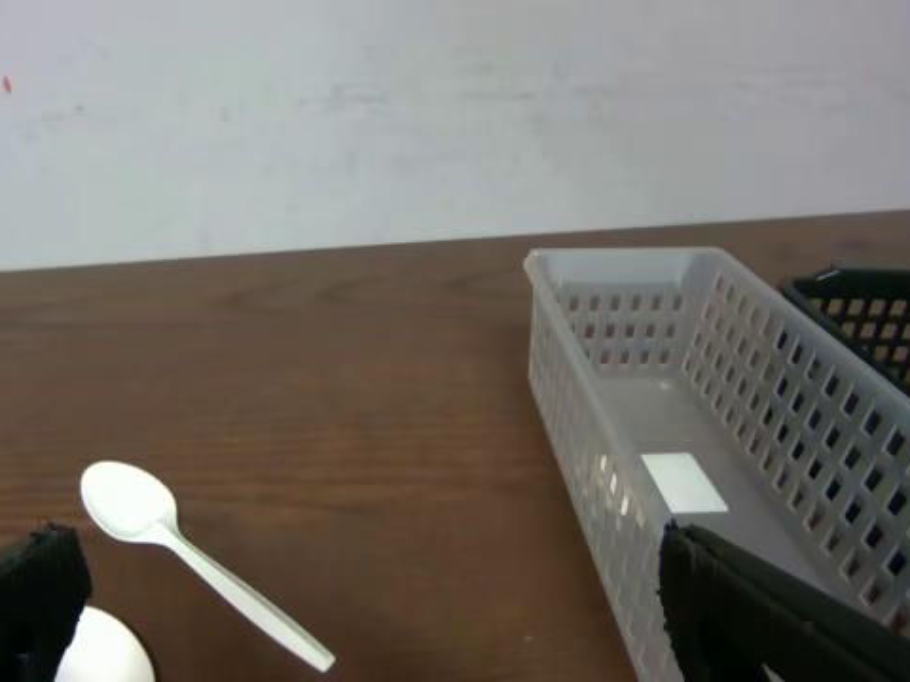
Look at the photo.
<question>If someone accidentally deleted half the image and the part of the white basket @ (683, 366) vanished, which half went, right or left?</question>
<answer>right</answer>
<question>Taking rightward in the camera view as positive, is the sideways position of the spoon @ (126, 495) minus that of the gripper negative or positive?</question>
<answer>negative</answer>
